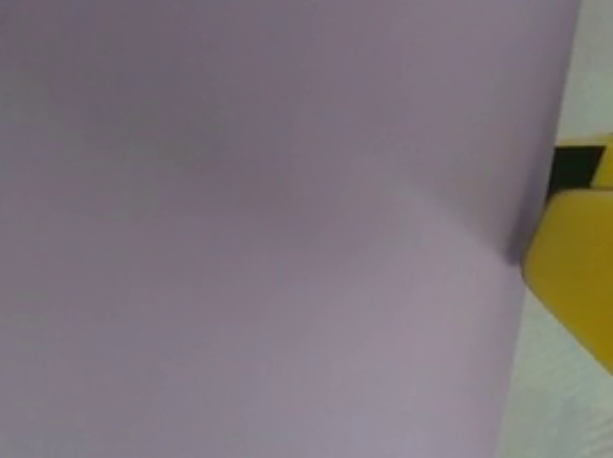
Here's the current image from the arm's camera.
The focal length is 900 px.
<question>Any idea how far the spot at (x=35, y=347) is from the spot at (x=55, y=292) in meters?</question>
<answer>0.008m</answer>
<question>Estimate how far from the lens the spot at (x=297, y=313) is. Use meters.</question>
<answer>0.183m</answer>
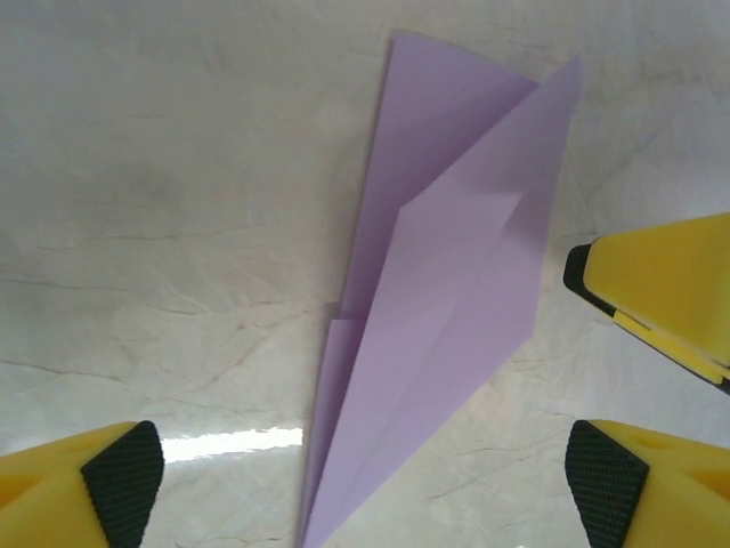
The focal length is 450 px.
<question>Any idea how far the spot at (x=532, y=101) is from the spot at (x=327, y=376) in meters?</question>
<answer>0.141m</answer>
<question>Estimate how far from the lens the spot at (x=537, y=316) is. Use meters.</question>
<answer>0.208m</answer>
